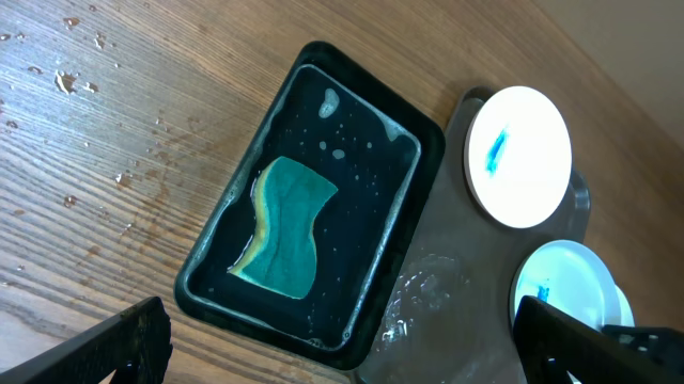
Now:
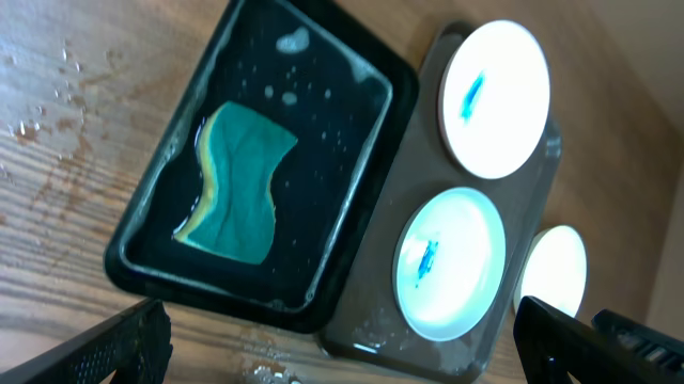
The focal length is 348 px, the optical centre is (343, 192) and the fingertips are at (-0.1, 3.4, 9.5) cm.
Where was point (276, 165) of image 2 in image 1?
[319, 210]
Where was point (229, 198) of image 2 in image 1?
[278, 238]
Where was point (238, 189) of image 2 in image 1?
[286, 230]
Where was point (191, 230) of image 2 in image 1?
[245, 266]
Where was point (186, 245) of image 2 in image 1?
[239, 279]
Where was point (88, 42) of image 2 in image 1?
[175, 110]
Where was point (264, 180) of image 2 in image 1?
[308, 223]
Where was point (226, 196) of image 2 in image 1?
[276, 236]
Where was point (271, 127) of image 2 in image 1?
[316, 177]
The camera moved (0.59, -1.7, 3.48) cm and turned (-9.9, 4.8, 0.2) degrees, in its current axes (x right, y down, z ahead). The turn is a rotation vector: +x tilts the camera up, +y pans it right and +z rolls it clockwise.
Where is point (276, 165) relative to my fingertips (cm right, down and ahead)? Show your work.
In image 1: (319, 210)
Lens distortion: small
With the camera's turn undone = (319, 210) rotated by (9.9, -4.8, -0.2) degrees = (289, 150)
Parallax in y = 150 - 165 = -15 px
Pixels from centre = 150 - 192 = -42 px
Depth = (focal length × move down - pixels from centre × move ahead) / parallax = (348 × (-1.7) - (-42) × 3.48) / (-15) = (-591.6 - (-146.16)) / (-15) = -445.44 / (-15) = 29.7 cm
Right of the camera = (x - centre x) × depth / focal length = (276 - 343) × 29.7 / 348 = -5.7 cm
Down from the camera = (y - centre y) × depth / focal length = (165 - 192) × 29.7 / 348 = -2.3 cm
Offset = (right, down, depth) - fingertips = (-5.7, -2.3, 29.7) - (-0.1, 3.4, 9.5) = (-5.6, -5.7, 20.2) cm
Would closing now pinch that exact spot? no
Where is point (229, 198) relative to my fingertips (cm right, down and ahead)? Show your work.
In image 1: (278, 238)
Lens distortion: small
With the camera's turn undone = (278, 238) rotated by (9.9, -4.8, -0.2) degrees = (248, 178)
Parallax in y = 178 - 198 = -20 px
Pixels from centre = 178 - 192 = -14 px
Depth = (focal length × move down - pixels from centre × move ahead) / parallax = (348 × (-1.7) - (-14) × 3.48) / (-20) = (-591.6 - (-48.72)) / (-20) = -542.88 / (-20) = 27.1 cm
Right of the camera = (x - centre x) × depth / focal length = (229 - 343) × 27.1 / 348 = -8.9 cm
Down from the camera = (y - centre y) × depth / focal length = (198 - 192) × 27.1 / 348 = 0.5 cm
Offset = (right, down, depth) - fingertips = (-8.9, 0.5, 27.1) - (-0.1, 3.4, 9.5) = (-8.8, -2.9, 17.6) cm
Would closing now pinch that exact spot? no
